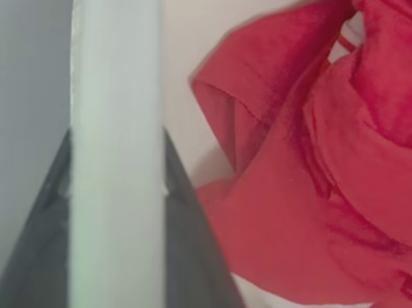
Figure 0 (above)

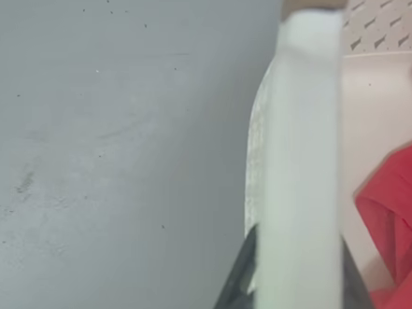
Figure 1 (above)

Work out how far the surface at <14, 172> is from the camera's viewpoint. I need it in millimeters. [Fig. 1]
About 279 mm.
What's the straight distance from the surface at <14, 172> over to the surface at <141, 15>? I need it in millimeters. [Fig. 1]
Straight line: 113 mm.
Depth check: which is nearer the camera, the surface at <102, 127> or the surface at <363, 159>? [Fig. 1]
The surface at <363, 159>, by the look of it.
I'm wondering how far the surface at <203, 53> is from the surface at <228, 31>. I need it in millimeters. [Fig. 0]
Roughly 17 mm.
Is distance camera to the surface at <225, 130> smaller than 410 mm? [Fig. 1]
yes
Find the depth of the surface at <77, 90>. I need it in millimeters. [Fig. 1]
Roughly 282 mm.
